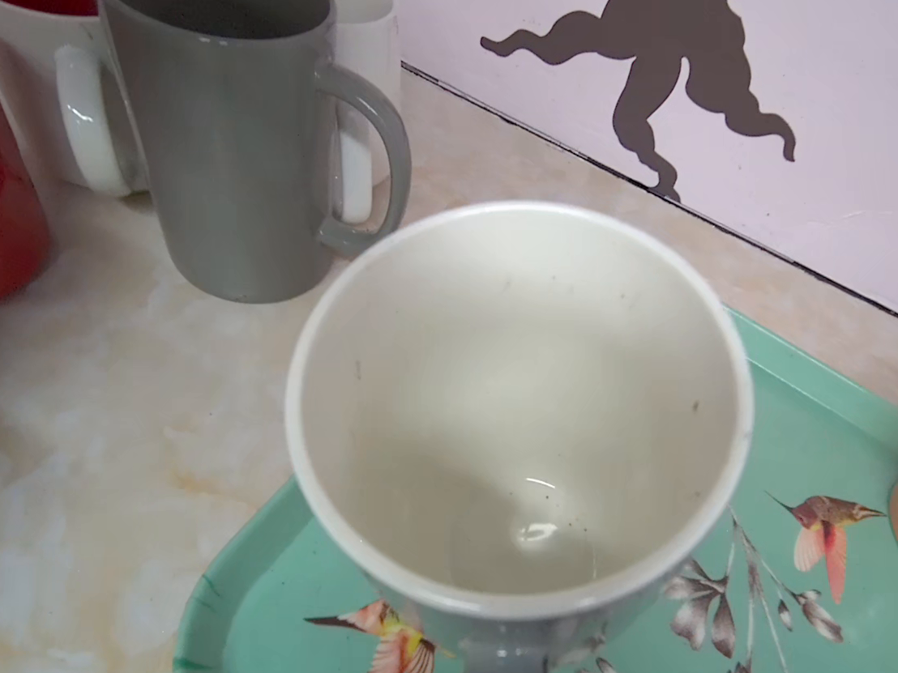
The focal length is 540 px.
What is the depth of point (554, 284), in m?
0.13
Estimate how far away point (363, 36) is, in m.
0.26
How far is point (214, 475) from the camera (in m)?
0.22
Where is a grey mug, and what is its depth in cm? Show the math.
Pixel: (216, 17)
Opposite edges: (138, 139), (356, 74)
Apparent size = sqrt((356 - 138)^2 + (139 - 74)^2) = 227 px
Actual size: about 8.8 cm
Distance = focal length * actual size / apparent size = 540 * 8.8 / 227 = 20.9 cm
